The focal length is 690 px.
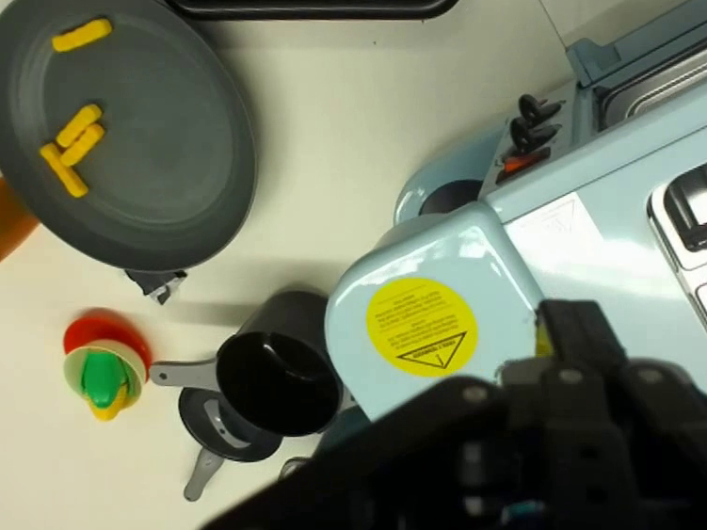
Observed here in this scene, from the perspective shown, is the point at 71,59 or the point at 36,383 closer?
the point at 71,59

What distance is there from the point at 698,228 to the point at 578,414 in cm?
29.6

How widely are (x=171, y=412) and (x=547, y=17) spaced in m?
0.566

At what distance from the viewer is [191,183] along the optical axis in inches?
24.94

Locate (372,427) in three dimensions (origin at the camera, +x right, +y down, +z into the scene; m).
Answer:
(0.003, 0.026, 0.112)

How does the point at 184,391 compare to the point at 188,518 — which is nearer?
the point at 184,391

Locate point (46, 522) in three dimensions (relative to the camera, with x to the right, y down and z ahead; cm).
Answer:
(-39.1, 33.3, 95.3)

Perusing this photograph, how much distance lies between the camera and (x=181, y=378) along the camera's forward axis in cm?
65.5

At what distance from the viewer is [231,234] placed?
0.613 m

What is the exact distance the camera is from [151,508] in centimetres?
87.9

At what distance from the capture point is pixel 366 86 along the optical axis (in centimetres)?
54.8

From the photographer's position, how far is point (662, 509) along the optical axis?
9.2 cm

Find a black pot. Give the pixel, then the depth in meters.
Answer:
[281,368], 0.687 meters

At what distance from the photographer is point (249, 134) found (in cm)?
57.3

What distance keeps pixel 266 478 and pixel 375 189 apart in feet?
1.252

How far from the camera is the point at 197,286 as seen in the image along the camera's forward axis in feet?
2.279

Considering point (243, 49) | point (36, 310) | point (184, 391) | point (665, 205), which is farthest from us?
point (36, 310)

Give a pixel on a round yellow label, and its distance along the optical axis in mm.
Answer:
[423,328], 386 mm

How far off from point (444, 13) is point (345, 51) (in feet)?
0.296
